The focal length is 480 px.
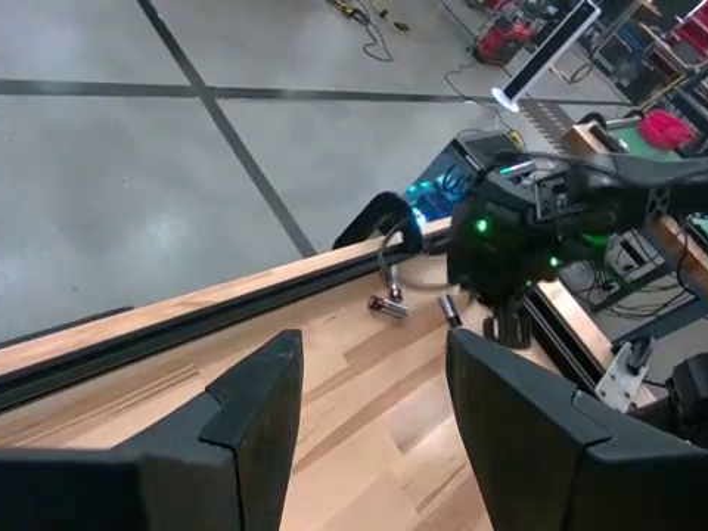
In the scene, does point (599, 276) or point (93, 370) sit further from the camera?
point (599, 276)

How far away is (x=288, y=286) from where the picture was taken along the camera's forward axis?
48.8 centimetres

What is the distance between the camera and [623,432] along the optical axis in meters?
0.063

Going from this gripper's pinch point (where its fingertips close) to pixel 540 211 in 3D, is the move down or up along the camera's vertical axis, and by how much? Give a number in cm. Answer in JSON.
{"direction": "up", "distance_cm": 7.1}

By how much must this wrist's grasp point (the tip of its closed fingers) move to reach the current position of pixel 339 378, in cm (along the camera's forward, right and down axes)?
(36.2, -2.0, 9.1)

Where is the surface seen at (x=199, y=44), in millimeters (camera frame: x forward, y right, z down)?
(2242, -733, -1047)

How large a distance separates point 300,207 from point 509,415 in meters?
1.901

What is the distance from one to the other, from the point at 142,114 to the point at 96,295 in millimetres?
818

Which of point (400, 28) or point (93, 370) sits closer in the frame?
point (93, 370)

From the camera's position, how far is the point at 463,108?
3.556m

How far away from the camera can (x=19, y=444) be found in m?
0.300

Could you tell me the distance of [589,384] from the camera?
670 mm

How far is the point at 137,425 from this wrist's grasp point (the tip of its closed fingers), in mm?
305

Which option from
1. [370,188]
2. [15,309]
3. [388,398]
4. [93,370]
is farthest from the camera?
[370,188]

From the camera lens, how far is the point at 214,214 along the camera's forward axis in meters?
1.674

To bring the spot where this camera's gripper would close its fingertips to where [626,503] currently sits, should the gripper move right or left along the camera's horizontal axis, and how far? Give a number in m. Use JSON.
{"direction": "right", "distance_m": 0.023}

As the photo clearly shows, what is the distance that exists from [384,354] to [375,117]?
2.413 meters

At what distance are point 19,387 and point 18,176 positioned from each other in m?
1.329

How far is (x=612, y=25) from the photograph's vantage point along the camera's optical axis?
15.728 feet

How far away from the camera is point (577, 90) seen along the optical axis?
5506 millimetres

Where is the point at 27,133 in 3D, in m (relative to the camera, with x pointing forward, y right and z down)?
(1.449, -1.021, -0.413)

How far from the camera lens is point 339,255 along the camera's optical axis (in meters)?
0.554

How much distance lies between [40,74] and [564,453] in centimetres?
202.6

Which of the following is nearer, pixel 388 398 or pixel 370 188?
pixel 388 398

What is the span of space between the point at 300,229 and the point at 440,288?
1.274 m

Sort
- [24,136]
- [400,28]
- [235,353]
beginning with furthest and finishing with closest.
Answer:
[400,28], [24,136], [235,353]

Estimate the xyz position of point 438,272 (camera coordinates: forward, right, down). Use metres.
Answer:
(0.665, 0.117, 0.009)
